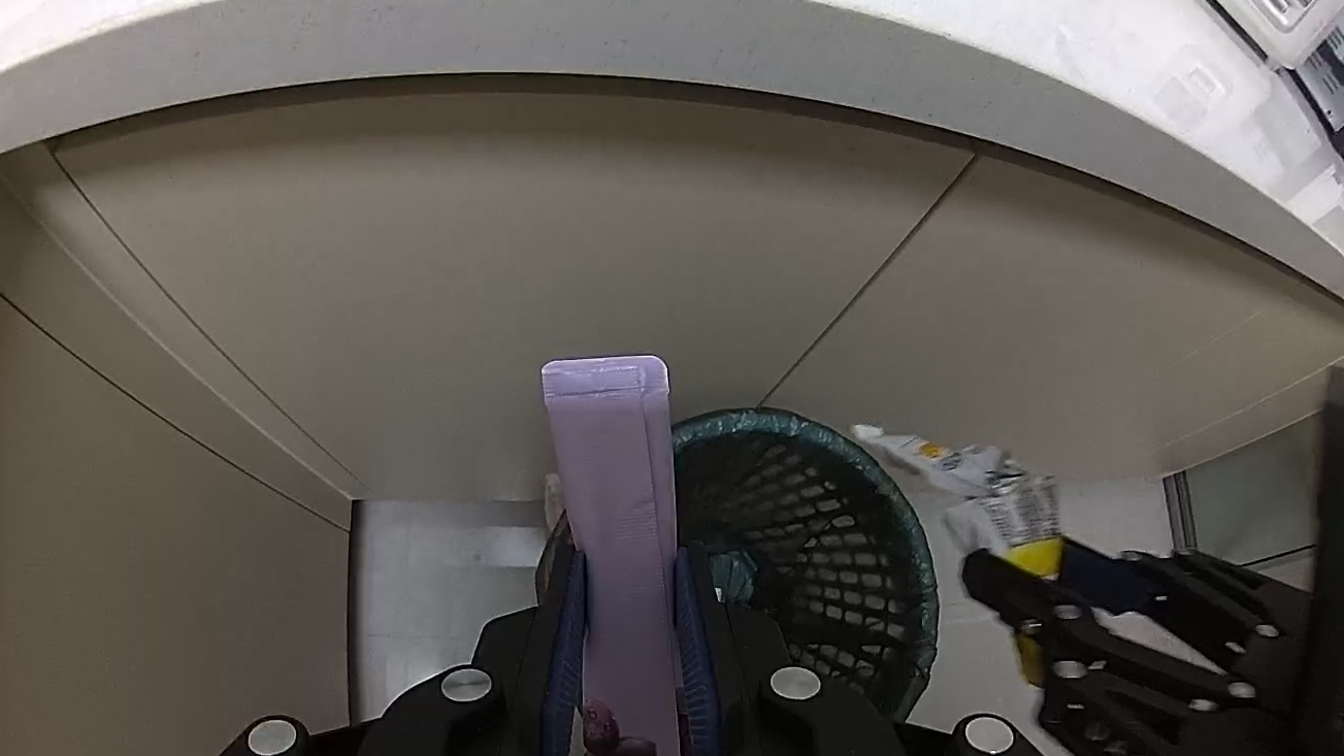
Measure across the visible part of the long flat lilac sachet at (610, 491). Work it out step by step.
Actual size: about 7.7 cm
Edges: (603, 358), (624, 732)
Apparent size = sqrt((624 - 603)^2 + (732 - 358)^2) = 375 px
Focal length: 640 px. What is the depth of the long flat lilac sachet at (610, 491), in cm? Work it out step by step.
Depth = focal length * actual size / apparent size = 640 * 7.7 / 375 = 13.1 cm
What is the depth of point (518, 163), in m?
0.228
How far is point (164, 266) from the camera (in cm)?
25.8
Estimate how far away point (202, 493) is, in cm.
40.1
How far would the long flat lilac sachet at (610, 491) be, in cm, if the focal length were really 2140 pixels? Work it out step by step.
Depth = focal length * actual size / apparent size = 2140 * 7.7 / 375 = 43.9 cm
